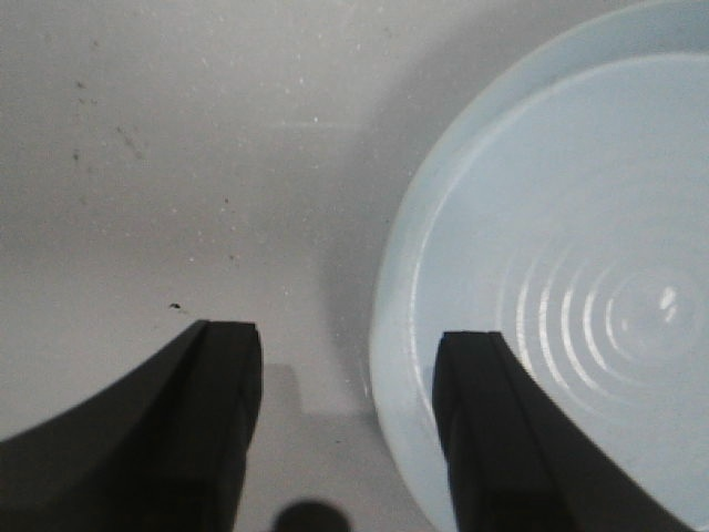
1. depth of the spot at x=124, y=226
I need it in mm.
Close to 163 mm.
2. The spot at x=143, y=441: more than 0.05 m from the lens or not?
Yes
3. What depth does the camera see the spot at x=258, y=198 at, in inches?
About 6.4 in.
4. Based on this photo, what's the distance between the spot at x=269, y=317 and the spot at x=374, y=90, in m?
0.076 m or so.
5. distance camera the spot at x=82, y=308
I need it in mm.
Around 166 mm.
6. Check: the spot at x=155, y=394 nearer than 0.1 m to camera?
Yes
